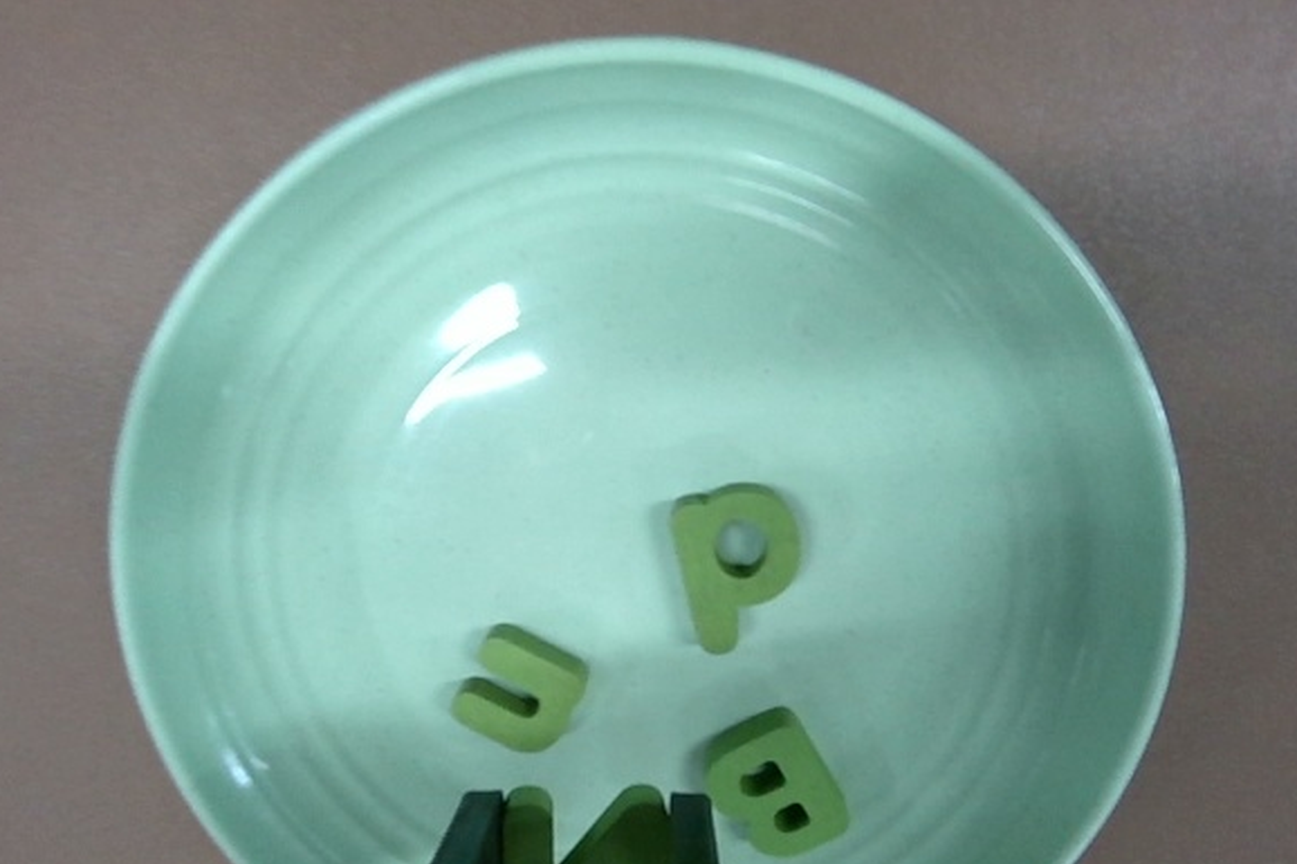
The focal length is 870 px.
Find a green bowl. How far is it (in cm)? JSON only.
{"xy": [319, 402], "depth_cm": 17.4}
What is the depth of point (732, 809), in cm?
19.0
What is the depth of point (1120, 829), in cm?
20.2
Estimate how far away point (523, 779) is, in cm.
20.1
